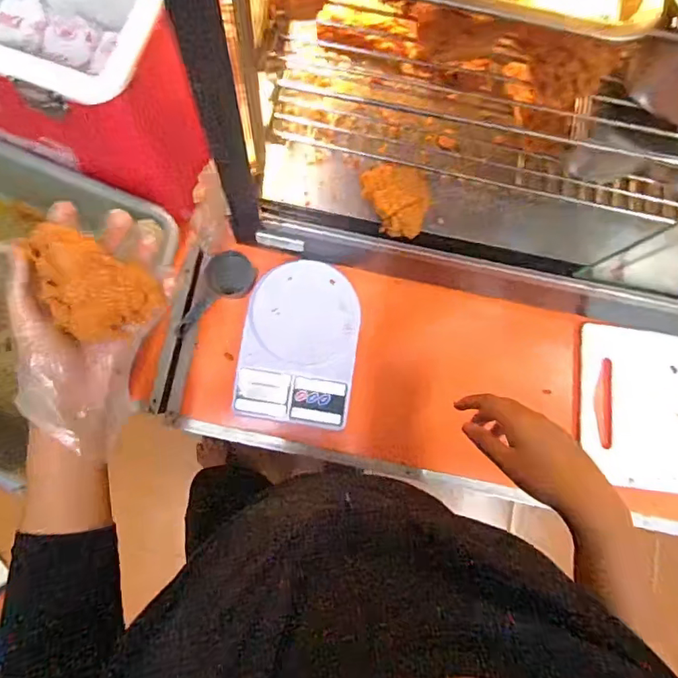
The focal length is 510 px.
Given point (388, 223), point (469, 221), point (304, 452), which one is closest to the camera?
point (388, 223)

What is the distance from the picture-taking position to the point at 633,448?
28.11 inches

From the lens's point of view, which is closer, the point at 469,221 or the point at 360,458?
the point at 469,221

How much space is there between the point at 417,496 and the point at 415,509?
17 mm

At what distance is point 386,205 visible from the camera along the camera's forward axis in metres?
0.560

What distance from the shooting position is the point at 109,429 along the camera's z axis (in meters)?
0.433

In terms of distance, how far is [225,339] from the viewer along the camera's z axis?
688mm

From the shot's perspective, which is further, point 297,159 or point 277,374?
point 277,374

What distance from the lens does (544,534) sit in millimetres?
626

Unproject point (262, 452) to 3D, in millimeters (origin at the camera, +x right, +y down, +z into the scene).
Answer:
(-104, 151, 677)

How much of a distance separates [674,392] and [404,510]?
0.403 m

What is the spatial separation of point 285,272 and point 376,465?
28.7cm

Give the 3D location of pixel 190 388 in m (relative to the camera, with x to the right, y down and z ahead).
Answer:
(-0.202, 0.066, 0.680)

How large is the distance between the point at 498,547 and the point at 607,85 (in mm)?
507

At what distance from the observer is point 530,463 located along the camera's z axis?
1.594 ft

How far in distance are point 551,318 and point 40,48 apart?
0.775 m

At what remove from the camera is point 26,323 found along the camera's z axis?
385 millimetres

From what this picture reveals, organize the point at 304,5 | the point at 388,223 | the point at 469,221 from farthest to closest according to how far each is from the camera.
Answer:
the point at 469,221 > the point at 388,223 > the point at 304,5

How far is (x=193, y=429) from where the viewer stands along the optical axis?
655 millimetres

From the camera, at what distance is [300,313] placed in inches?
26.56

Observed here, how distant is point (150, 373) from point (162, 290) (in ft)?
0.891

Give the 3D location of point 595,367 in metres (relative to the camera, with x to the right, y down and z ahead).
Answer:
(0.343, 0.038, 0.727)

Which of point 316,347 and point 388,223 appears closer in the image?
point 388,223
